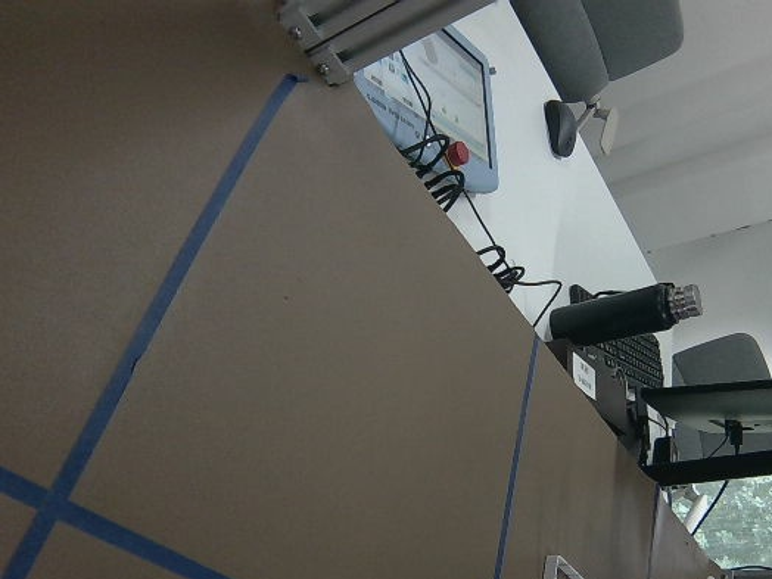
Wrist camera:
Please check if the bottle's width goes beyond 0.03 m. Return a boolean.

true

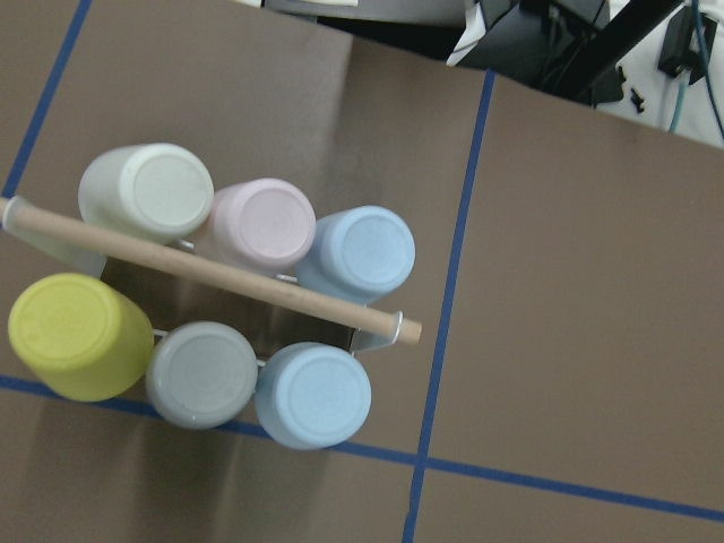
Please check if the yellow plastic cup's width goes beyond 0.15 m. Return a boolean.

false

